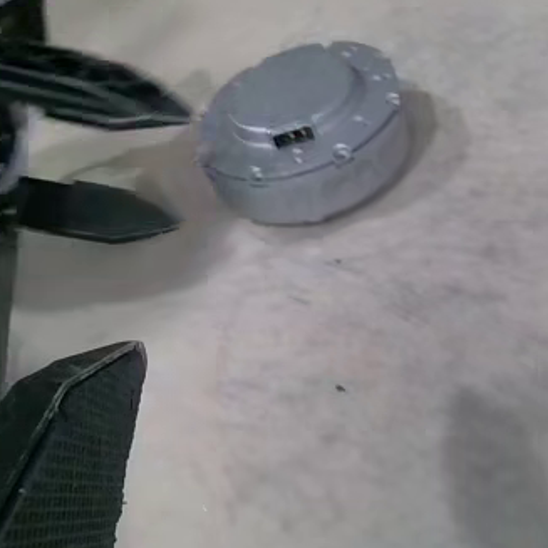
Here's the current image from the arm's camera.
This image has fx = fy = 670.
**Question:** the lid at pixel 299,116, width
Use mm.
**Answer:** 85 mm

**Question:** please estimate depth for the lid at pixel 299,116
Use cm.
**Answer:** 25.8 cm

